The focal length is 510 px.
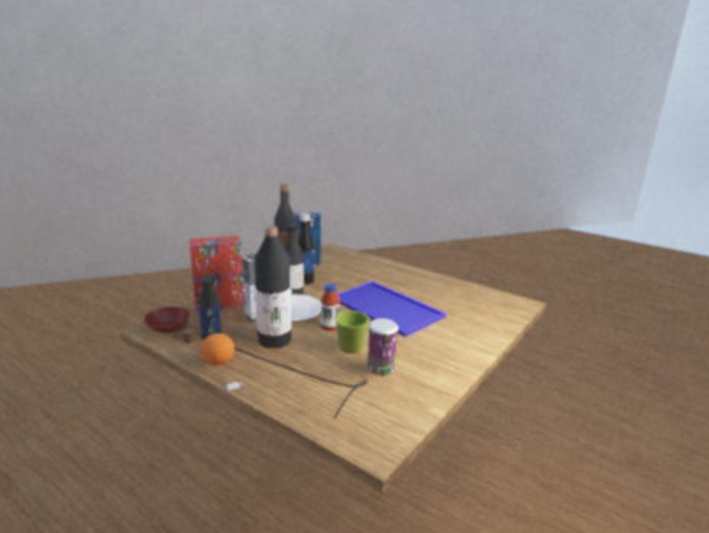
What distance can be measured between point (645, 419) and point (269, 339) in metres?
2.116

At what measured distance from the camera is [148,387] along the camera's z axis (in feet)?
8.534

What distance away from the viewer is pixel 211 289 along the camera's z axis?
4.234ft

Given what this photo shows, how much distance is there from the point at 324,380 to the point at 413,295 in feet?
1.787

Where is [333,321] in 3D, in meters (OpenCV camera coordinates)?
(-0.059, 0.150, 1.392)

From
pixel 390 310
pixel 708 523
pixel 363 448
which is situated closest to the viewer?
pixel 363 448

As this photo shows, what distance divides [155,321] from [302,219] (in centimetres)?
53.4

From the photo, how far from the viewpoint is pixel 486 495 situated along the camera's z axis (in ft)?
6.736

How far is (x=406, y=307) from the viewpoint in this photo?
154.6cm

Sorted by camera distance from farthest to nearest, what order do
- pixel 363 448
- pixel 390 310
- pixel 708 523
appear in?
1. pixel 708 523
2. pixel 390 310
3. pixel 363 448

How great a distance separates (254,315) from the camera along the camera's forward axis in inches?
55.79

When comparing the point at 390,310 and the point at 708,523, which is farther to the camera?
the point at 708,523

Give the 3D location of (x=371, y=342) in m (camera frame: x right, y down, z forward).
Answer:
(0.037, 0.177, 1.191)

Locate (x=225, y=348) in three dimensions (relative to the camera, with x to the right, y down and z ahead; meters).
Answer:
(-0.306, 0.195, 1.199)

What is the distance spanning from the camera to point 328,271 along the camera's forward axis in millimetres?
1792

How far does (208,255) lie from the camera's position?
142.5 centimetres

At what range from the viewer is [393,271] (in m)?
1.811

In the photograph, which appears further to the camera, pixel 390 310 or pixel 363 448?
pixel 390 310

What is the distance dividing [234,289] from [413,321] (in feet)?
1.725

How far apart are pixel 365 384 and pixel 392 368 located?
8.2 centimetres

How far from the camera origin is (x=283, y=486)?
2.042 metres

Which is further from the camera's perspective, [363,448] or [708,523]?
[708,523]

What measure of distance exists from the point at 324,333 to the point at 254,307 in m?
0.207
